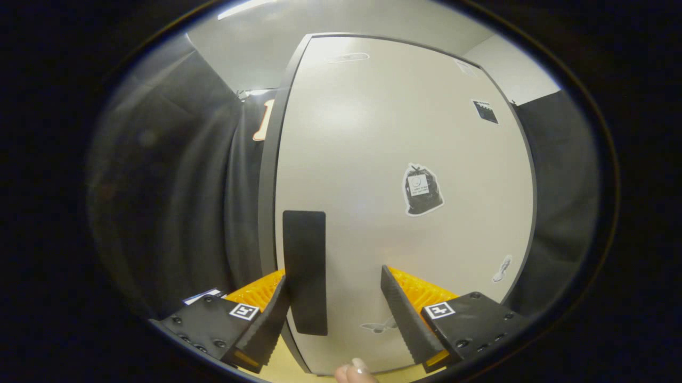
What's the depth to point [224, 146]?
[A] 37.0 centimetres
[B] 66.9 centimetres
B
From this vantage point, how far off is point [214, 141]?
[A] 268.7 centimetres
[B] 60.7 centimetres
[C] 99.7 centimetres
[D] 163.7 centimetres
B
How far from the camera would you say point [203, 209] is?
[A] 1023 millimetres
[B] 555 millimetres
B
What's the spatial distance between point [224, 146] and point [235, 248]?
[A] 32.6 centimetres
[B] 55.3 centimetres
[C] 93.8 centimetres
B
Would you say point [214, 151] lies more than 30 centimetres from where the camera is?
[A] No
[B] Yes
B
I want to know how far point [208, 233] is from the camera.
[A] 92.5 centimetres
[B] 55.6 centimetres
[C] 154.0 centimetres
B
